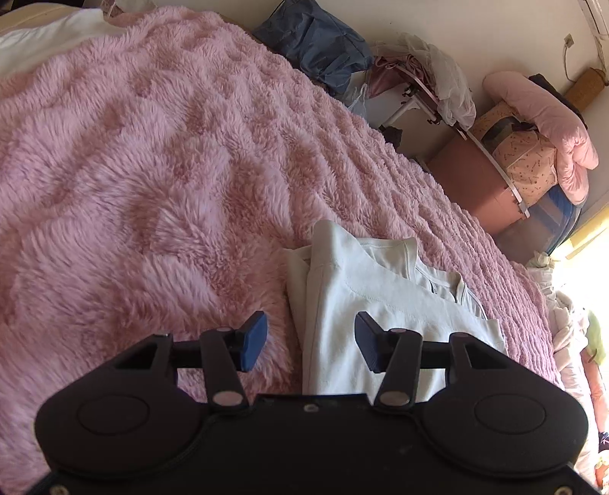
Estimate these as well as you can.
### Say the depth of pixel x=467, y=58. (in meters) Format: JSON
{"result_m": 1.209}

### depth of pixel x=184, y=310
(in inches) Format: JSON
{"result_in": 5.9}

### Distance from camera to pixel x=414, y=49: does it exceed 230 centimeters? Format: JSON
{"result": false}

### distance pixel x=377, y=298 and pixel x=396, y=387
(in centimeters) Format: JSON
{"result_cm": 21.1}

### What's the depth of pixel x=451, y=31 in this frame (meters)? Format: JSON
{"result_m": 1.089}

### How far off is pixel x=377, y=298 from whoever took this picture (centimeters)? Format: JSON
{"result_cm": 27.1}

